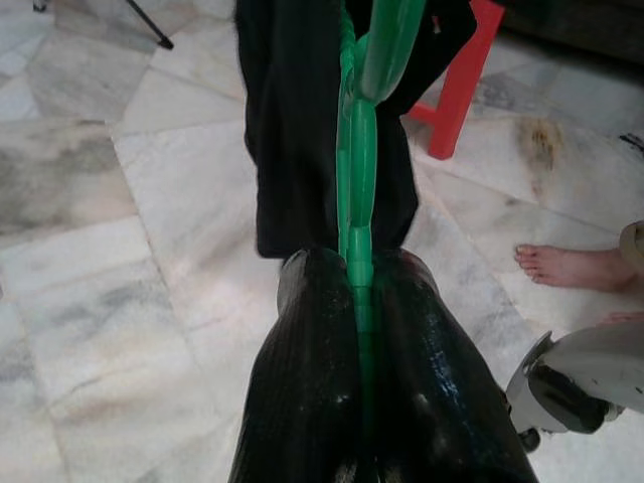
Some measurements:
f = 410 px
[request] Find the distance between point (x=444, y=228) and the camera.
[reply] 951 mm
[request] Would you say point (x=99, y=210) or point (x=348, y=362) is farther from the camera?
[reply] Point (x=99, y=210)
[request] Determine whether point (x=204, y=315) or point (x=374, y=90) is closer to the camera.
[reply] Point (x=374, y=90)
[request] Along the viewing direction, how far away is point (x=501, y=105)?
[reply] 1115 mm
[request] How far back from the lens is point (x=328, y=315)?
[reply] 66 mm
